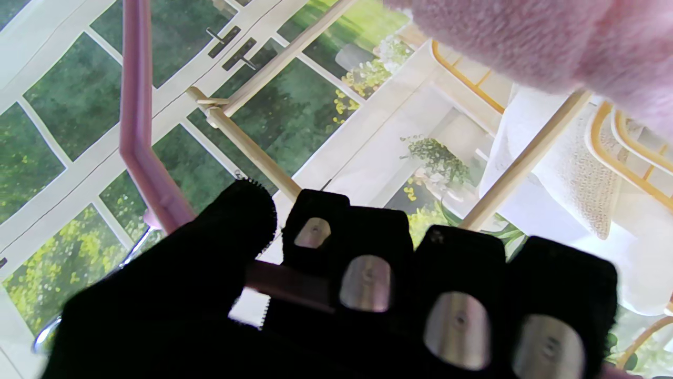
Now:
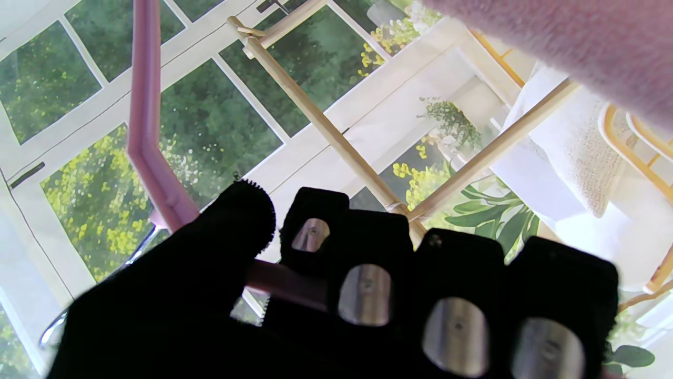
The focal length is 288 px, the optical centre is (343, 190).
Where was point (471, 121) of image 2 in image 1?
[457, 155]
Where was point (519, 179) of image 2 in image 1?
[514, 208]
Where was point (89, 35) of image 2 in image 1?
[49, 114]
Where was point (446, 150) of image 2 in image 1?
[435, 188]
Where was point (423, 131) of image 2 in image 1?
[409, 172]
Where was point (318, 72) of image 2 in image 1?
[292, 125]
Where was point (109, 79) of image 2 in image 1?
[73, 158]
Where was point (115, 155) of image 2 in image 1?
[84, 240]
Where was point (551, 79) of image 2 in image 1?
[531, 101]
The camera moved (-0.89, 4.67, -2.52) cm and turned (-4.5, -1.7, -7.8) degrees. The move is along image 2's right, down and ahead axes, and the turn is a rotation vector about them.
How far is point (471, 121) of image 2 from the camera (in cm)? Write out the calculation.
Match in image 1: (457, 155)
Lens distortion: small
Corrected for the turn = (457, 155) rotated by (4.5, 1.7, 7.8) degrees = (474, 148)
Shift in y = 148 - 121 = 27 px
Pixels from centre = 148 - 190 = -42 px
Depth = (focal length * move down - pixels from centre * move ahead) / shift = (288 * 4.67 - (-42) * (-2.52)) / 27 = (1344.96 - 105.84) / 27 = 1239.12 / 27 = 45.9 cm
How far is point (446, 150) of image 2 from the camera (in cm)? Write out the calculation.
Match in image 1: (435, 188)
Lens distortion: small
Corrected for the turn = (435, 188) rotated by (4.5, 1.7, 7.8) degrees = (446, 179)
Shift in y = 179 - 150 = 29 px
Pixels from centre = 179 - 190 = -11 px
Depth = (focal length * move down - pixels from centre * move ahead) / shift = (288 * 4.67 - (-11) * (-2.52)) / 29 = (1344.96 - 27.72) / 29 = 1317.24 / 29 = 45.4 cm
